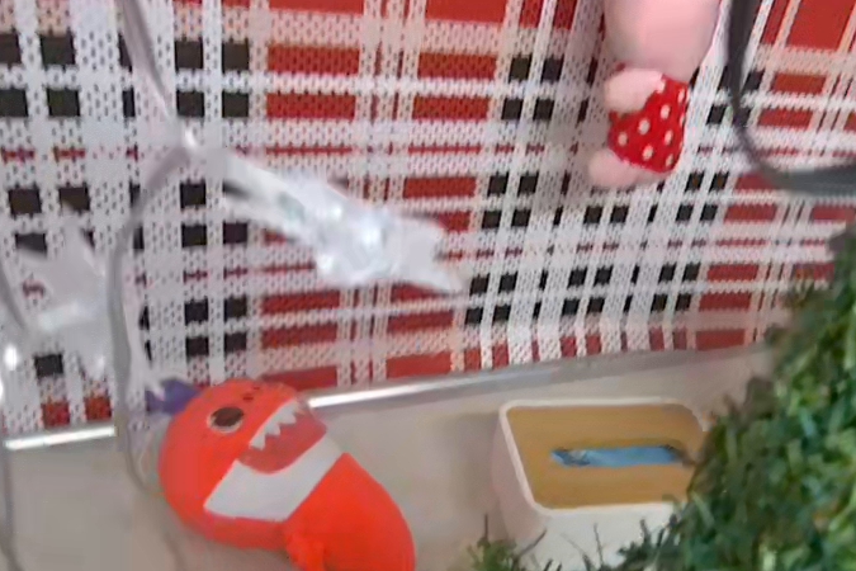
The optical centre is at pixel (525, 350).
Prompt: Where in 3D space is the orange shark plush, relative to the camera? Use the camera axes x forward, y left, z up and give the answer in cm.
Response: [55.3, 18.0, -8.0]

